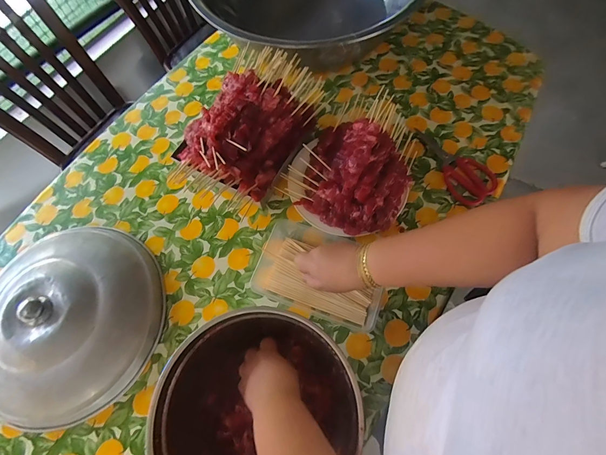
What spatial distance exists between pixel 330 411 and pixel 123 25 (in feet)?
5.198

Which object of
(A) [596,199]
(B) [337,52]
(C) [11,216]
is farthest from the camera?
(C) [11,216]

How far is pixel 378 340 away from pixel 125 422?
0.461m

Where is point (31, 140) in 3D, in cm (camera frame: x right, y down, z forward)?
(-89.4, -28.5, 104.6)

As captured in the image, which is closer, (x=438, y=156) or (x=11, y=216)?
(x=438, y=156)

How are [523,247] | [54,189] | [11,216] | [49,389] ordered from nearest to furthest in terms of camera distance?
[523,247], [49,389], [54,189], [11,216]

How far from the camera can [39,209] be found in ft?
2.369

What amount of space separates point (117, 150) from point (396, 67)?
0.744m

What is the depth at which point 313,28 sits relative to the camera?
3.153ft

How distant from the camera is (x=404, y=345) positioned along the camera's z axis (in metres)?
0.578

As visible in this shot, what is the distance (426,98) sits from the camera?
2.600 ft

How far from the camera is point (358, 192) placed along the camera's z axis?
598 mm

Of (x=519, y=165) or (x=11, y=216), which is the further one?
(x=519, y=165)

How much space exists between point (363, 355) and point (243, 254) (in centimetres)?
29.9

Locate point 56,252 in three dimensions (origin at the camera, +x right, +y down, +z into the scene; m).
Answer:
(-0.466, 0.047, 0.602)

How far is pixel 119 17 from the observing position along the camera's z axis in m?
1.285

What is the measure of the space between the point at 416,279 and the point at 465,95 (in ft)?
1.989

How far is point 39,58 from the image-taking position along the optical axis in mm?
993

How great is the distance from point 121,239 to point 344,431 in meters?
0.541

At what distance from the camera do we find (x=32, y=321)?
0.539 meters

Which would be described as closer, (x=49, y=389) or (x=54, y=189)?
(x=49, y=389)

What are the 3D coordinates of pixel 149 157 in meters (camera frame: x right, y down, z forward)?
(-0.365, -0.166, 0.756)

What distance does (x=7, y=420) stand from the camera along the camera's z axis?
53.9cm
